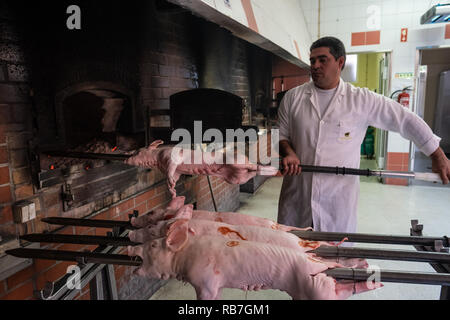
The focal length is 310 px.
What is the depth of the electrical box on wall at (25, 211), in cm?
138.5
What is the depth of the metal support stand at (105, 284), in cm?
162.0
